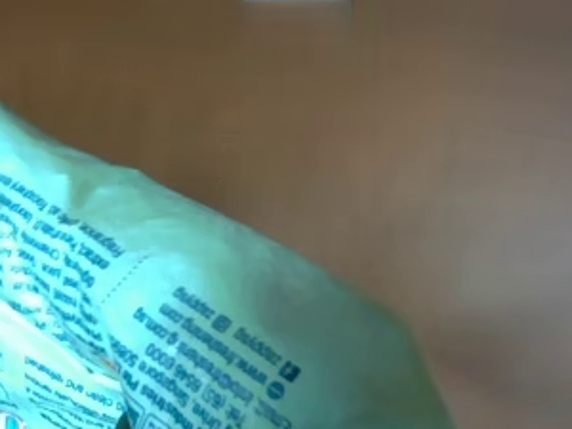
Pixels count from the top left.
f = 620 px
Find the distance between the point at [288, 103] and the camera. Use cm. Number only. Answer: 43.1
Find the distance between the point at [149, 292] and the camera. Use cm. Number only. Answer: 7.7
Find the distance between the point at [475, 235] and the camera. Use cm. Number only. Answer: 37.9
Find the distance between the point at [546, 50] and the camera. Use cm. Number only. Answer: 39.0
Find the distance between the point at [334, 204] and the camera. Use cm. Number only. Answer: 40.7
